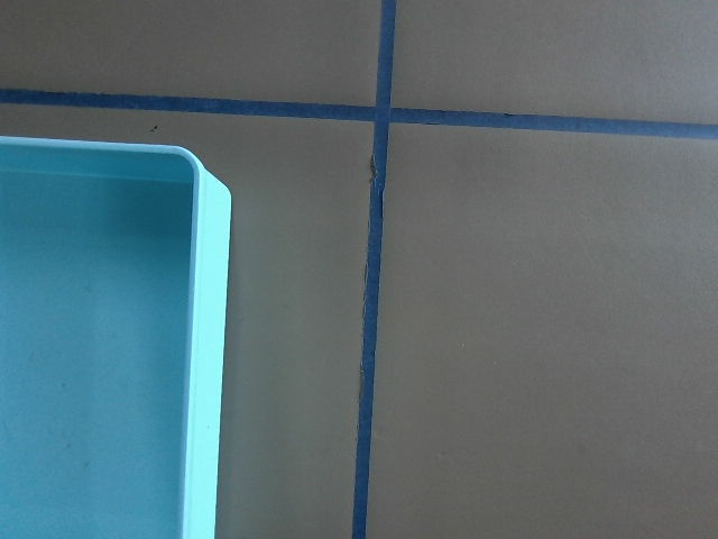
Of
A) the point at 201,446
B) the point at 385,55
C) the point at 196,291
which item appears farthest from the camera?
the point at 385,55

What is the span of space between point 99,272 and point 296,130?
0.174 metres

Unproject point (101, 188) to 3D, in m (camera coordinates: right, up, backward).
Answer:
(-0.184, 0.057, -0.368)

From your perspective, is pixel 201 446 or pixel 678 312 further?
pixel 678 312

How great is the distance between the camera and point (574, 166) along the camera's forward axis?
36.9cm

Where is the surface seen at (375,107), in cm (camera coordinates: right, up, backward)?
(1.1, 11.4, -36.7)

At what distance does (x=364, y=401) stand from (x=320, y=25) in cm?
27.0

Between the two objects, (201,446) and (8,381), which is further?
(8,381)

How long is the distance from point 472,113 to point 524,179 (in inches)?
2.32

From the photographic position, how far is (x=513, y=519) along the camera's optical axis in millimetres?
386

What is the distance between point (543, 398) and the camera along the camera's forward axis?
38.0 cm

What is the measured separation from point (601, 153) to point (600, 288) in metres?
0.096

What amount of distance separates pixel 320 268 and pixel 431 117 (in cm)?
13.4

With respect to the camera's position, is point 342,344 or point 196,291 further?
point 342,344

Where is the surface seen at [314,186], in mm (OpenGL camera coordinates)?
(-33, 58, -371)

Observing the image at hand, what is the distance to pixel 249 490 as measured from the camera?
38.4 cm

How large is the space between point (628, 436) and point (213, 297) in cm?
31.4

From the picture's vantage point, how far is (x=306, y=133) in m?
0.368

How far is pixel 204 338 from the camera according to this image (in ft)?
1.050

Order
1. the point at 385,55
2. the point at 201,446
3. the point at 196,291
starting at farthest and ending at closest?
the point at 385,55, the point at 201,446, the point at 196,291

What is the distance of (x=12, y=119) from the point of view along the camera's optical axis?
36.8cm

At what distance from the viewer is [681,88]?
36.6 centimetres

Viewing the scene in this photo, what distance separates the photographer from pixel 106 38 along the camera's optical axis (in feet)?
1.197
